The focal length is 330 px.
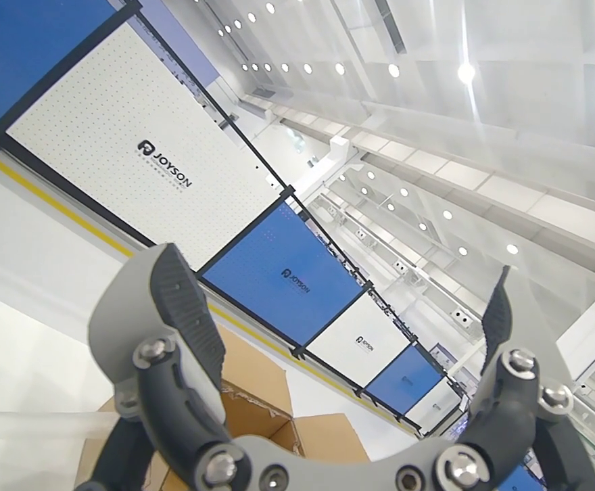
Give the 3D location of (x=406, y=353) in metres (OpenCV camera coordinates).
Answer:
(1.529, 1.520, 4.344)

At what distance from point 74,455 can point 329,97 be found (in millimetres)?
15623

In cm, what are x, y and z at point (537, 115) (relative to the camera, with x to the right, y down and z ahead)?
(646.8, -358.5, 790.6)

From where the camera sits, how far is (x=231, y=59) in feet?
50.24

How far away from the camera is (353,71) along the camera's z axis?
12.37m

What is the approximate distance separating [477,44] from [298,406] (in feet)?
32.70

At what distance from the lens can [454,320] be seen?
10.27m

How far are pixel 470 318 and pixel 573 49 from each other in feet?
25.94

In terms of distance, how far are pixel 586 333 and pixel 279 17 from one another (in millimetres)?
15359

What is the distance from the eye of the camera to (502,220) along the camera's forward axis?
30.594ft

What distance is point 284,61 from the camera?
48.785 feet

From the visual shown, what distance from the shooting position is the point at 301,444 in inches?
22.75

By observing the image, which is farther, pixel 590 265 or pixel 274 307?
pixel 590 265

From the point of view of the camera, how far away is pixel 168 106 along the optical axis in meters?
2.19

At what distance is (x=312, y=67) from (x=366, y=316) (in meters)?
13.39

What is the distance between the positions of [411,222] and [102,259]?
40.046ft

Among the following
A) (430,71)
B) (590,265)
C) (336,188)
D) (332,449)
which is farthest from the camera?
(336,188)

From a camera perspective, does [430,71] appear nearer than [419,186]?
Yes

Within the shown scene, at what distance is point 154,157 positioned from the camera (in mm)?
2293

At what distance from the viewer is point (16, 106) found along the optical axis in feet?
6.28

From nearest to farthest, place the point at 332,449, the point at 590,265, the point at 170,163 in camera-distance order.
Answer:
the point at 332,449 < the point at 170,163 < the point at 590,265

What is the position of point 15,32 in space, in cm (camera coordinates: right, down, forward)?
(-146.3, -110.2, 176.3)

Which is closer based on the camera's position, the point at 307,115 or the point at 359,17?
the point at 359,17
